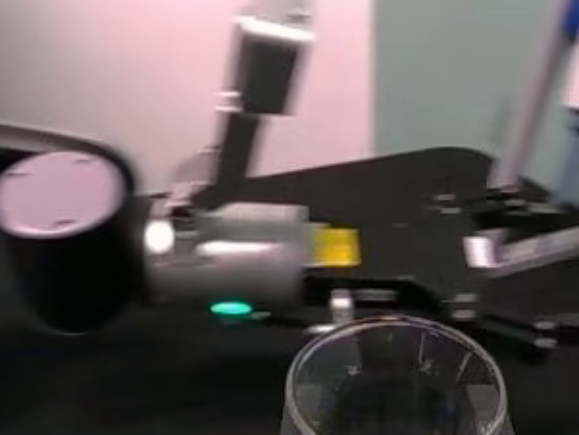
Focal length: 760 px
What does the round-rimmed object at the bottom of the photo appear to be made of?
It appears to be made of clear glass or transparent plastic.

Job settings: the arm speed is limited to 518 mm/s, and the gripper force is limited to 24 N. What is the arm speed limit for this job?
The arm speed limit is 518 mm/s.

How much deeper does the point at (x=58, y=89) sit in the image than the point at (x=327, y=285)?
63.4 cm more distance.

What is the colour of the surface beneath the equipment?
The surface beneath the equipment is black.

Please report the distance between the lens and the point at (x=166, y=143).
The depth is 109.1 cm.

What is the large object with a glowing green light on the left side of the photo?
A robotic arm.

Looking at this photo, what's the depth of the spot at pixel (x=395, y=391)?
The camera is 18.0 cm from the spot at pixel (x=395, y=391).

